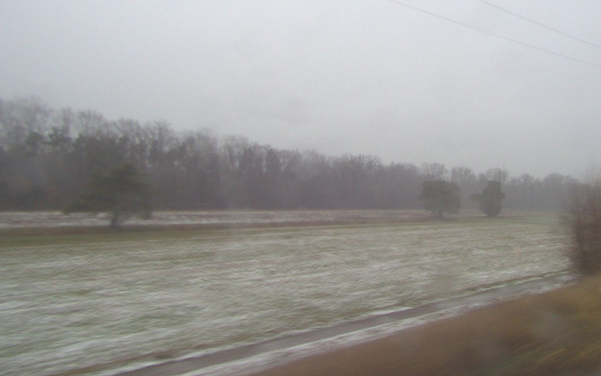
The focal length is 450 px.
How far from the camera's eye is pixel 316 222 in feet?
251

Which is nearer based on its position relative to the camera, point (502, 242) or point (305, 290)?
point (305, 290)

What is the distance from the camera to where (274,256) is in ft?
115

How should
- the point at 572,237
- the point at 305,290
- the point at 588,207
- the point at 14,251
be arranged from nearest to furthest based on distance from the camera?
the point at 588,207 → the point at 572,237 → the point at 305,290 → the point at 14,251

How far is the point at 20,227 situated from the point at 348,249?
1489 inches

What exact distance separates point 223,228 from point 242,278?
3726cm

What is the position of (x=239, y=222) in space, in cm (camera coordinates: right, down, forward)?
(-961, 522, 7218)

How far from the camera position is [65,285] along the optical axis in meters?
23.3

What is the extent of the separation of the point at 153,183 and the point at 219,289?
3681cm

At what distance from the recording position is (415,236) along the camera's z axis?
181 ft

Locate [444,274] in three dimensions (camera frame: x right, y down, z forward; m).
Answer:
(8.86, 5.09, 27.20)

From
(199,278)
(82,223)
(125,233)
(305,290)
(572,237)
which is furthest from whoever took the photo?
(82,223)

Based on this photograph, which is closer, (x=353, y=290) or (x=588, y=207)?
(x=588, y=207)

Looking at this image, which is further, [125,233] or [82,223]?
[82,223]

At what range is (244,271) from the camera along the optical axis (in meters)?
27.8

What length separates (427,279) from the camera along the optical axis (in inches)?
995

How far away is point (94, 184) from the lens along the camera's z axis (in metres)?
54.0

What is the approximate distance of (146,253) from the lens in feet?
118

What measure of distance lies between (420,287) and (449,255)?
14.8 meters

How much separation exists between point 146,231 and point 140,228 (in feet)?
4.62

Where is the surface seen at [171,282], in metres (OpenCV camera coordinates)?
(-6.91, 4.86, 24.28)

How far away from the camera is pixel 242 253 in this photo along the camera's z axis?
121 ft

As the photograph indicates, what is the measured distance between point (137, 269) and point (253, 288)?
32.1ft
